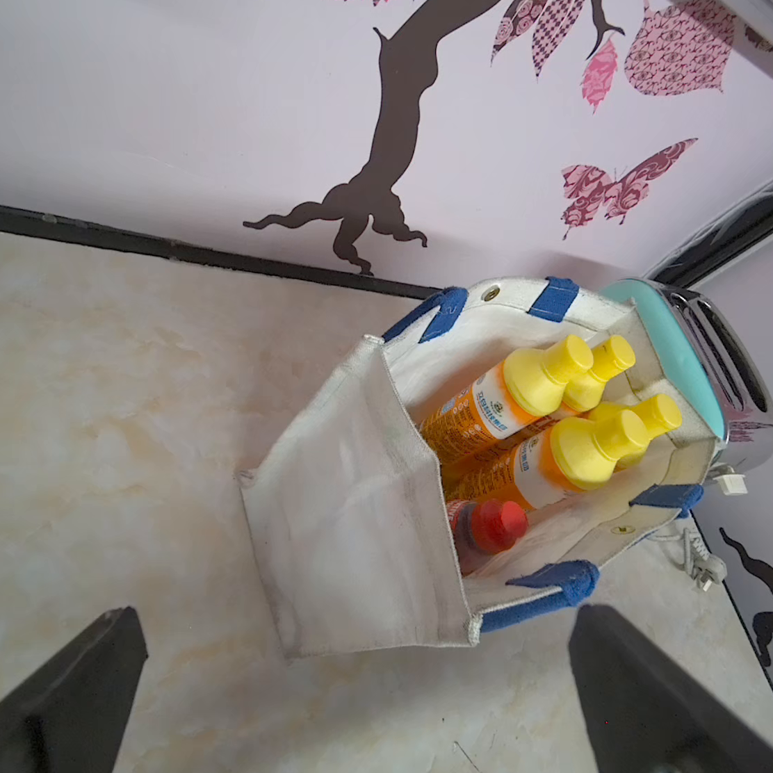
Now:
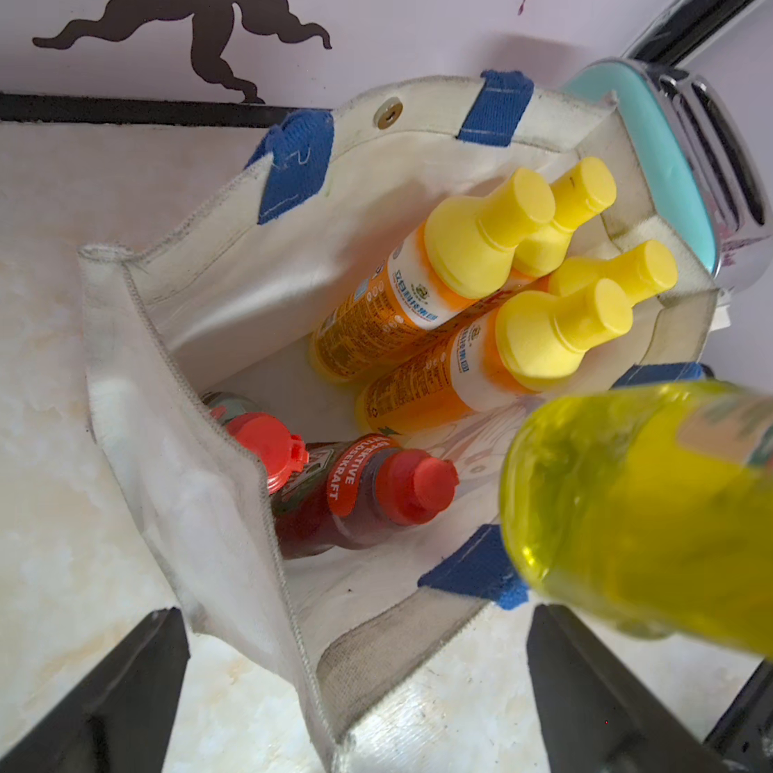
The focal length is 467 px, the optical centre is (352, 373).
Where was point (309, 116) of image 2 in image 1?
[457, 289]
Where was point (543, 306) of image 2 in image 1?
[585, 426]
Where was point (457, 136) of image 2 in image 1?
[528, 312]
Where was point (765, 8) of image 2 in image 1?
[756, 256]
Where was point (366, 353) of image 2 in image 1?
[445, 456]
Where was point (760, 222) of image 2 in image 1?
[762, 409]
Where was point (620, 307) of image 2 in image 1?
[639, 430]
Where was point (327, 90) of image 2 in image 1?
[417, 272]
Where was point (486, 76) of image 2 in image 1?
[549, 279]
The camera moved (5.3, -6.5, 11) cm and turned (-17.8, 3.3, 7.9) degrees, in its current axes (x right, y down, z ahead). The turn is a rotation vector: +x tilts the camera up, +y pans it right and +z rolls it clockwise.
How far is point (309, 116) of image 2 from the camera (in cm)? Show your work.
Match in image 1: (457, 289)
Lens distortion: small, but non-square pixels can throw off triangulation
Depth by eye: about 17.5 cm
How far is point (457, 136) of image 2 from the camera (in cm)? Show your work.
Match in image 1: (528, 312)
Lens distortion: small, but non-square pixels can throw off triangulation
Depth by eye: about 26.0 cm
